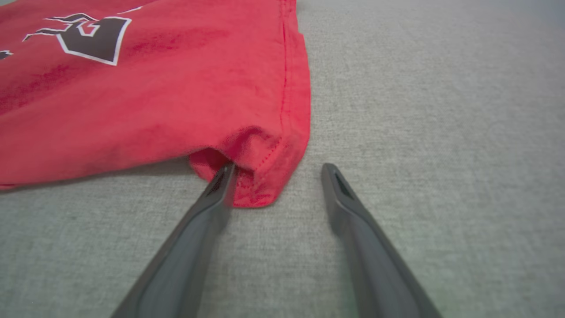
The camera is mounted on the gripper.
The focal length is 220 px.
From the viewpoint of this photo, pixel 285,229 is 8.8cm away.
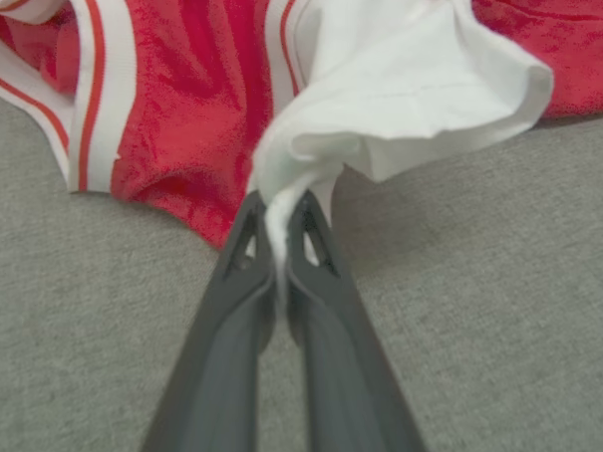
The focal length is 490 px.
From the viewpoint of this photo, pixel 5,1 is 19.6cm away.
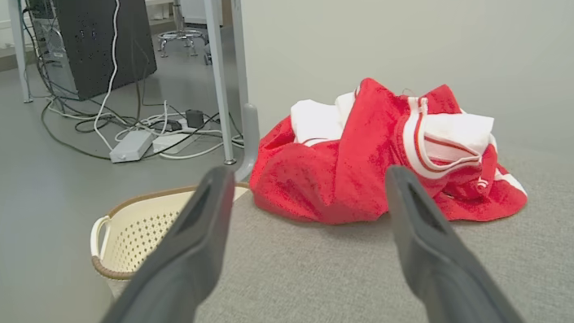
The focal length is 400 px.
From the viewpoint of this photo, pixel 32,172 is 131.7cm away.
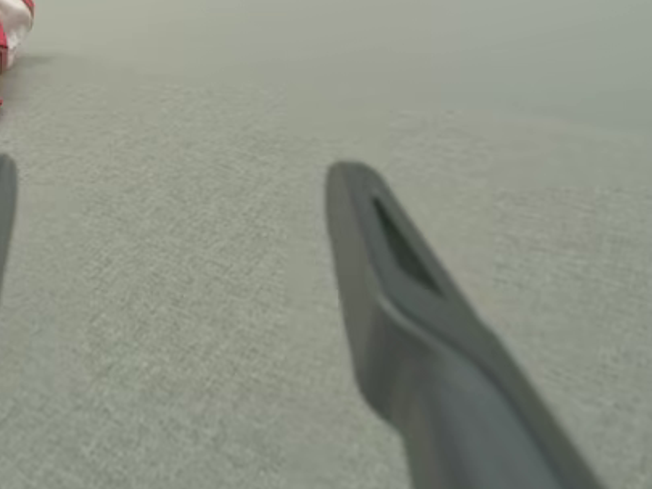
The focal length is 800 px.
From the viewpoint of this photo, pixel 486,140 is 37.4cm away.
